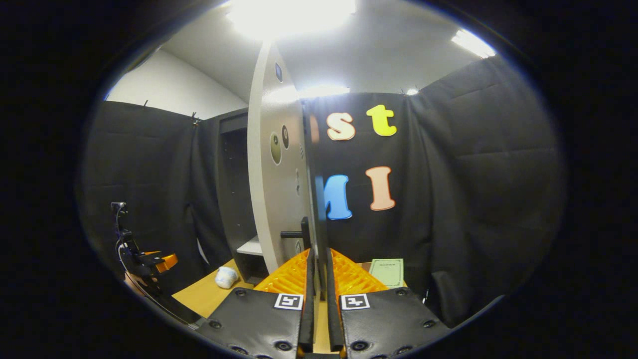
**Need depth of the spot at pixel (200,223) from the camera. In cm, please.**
91.7 centimeters

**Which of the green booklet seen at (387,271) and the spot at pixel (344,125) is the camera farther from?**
The spot at pixel (344,125)

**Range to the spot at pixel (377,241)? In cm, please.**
90.1 centimeters

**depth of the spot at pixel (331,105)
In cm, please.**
100.5 centimeters

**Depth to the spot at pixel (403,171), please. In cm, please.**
92.5 centimeters

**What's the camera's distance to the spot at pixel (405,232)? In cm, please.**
87.0 centimeters

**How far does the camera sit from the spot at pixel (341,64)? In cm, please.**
162.4 centimeters

